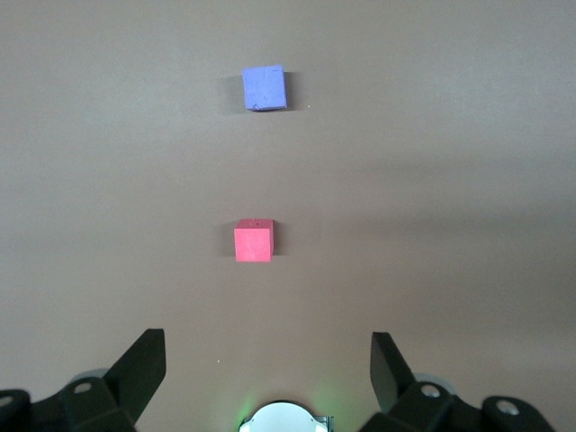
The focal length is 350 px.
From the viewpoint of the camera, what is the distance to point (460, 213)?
624mm

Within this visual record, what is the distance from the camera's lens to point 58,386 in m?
0.750

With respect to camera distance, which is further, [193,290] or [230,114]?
[193,290]

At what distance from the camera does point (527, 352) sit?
2.262 feet

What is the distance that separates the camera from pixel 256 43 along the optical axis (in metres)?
0.564

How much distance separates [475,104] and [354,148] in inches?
8.32

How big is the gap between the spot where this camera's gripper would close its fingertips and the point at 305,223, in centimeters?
47.9

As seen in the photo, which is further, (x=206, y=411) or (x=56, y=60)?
(x=206, y=411)

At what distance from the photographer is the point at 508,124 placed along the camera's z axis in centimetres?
58.2

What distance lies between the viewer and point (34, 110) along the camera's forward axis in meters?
0.603

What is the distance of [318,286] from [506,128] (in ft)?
1.407

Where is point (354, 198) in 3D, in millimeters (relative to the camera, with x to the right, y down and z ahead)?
(113, -38, 624)

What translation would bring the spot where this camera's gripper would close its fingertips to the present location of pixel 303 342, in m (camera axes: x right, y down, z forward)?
(0.036, 0.185, 0.537)

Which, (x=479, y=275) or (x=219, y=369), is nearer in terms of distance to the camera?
(x=479, y=275)

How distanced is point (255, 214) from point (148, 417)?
0.526 meters

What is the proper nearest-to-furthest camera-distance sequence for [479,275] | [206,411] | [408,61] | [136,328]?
1. [408,61]
2. [479,275]
3. [136,328]
4. [206,411]

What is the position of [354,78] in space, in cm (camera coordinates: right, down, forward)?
(10.4, -23.3, 57.3)

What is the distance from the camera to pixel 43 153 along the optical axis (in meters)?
0.621

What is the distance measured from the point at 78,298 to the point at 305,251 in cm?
46.5

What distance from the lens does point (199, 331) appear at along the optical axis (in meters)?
0.704

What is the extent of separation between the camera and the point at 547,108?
0.573 metres

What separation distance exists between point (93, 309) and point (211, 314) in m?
0.241

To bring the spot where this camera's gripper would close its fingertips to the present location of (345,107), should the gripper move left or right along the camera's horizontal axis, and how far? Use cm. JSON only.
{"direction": "right", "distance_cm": 10.2}

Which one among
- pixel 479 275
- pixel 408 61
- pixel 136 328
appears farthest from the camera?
pixel 136 328

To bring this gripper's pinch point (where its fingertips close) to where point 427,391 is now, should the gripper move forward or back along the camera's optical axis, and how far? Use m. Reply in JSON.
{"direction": "back", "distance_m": 0.060}

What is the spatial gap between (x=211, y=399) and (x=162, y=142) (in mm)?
541

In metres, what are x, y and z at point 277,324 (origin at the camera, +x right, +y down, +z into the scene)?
(-0.026, 0.208, 0.694)
